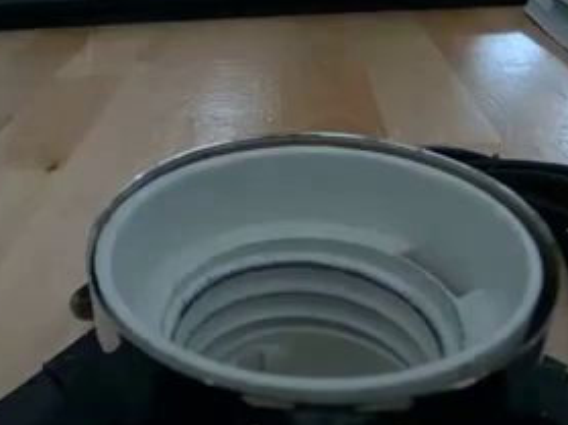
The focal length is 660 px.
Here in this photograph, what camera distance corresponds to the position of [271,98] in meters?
0.331

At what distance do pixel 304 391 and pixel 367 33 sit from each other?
14.92 inches

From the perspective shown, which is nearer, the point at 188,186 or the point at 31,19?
the point at 188,186

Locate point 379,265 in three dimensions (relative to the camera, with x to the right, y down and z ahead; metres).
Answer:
(0.016, 0.009, 0.113)

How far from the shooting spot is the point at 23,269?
0.202 meters

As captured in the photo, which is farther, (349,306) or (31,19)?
(31,19)

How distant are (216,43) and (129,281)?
0.359 m

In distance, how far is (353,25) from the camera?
449 mm

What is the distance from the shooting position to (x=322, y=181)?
0.116 meters

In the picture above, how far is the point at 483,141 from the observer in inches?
10.71

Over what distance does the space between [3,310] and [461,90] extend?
9.23 inches

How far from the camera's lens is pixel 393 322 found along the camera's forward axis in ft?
0.360

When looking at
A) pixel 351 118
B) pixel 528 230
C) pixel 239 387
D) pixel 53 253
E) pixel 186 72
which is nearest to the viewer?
pixel 239 387

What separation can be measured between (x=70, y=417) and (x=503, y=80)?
311 mm

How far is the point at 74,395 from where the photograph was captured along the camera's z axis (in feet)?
0.223

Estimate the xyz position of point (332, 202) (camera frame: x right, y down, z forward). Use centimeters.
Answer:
(0.8, -0.2, 11.7)

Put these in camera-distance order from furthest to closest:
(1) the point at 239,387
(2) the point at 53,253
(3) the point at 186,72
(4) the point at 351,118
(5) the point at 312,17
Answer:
(5) the point at 312,17 > (3) the point at 186,72 > (4) the point at 351,118 > (2) the point at 53,253 > (1) the point at 239,387

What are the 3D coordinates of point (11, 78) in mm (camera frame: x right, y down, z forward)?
(-169, -83, 390)

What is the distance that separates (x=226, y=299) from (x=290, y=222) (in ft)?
0.058

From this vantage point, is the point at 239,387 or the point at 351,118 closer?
the point at 239,387

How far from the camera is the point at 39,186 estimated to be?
256 millimetres

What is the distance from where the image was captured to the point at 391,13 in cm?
46.9

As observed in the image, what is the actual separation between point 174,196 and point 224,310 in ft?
0.071
